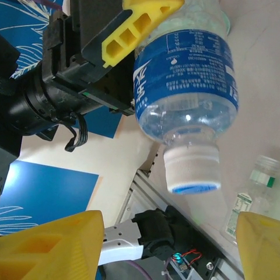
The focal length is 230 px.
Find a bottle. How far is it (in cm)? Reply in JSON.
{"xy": [185, 99], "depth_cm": 12.6}
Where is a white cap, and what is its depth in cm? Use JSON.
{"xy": [192, 169], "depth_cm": 12.5}
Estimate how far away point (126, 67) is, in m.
0.209
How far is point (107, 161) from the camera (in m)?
0.718
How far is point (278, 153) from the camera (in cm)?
42.6
